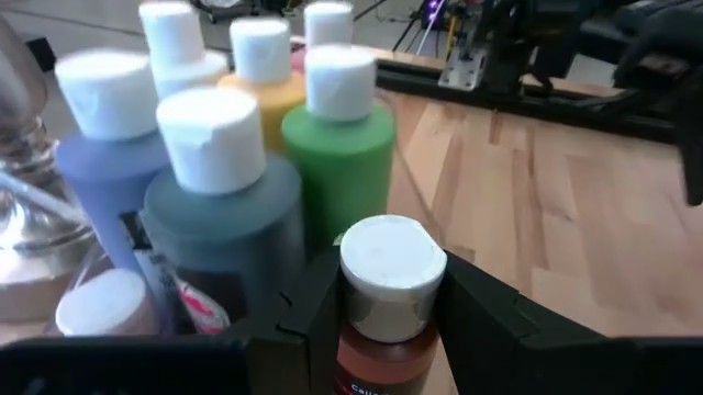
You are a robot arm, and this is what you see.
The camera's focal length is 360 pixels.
Query: If this image loads line by line from the top down, which of the white cap at pixel column 209, row 116 or the brown paint bottle at pixel column 393, row 258 appears on screen first?
Result: the white cap
Query: From the camera's view, does putting your hand on the left side of the brown paint bottle at pixel column 393, row 258 and pushing move the brown paint bottle at pixel column 393, row 258 toward the white cap at pixel column 209, row 116?
Result: no
Query: An arrow in the image starts at the white cap at pixel column 209, row 116 and ends at the brown paint bottle at pixel column 393, row 258. Ignoring vertical movement, which way does it point, right or left?
Result: right
Query: If this picture were rotated 90 degrees clockwise, which of the brown paint bottle at pixel column 393, row 258 or the white cap at pixel column 209, row 116 would be further left?
Result: the brown paint bottle
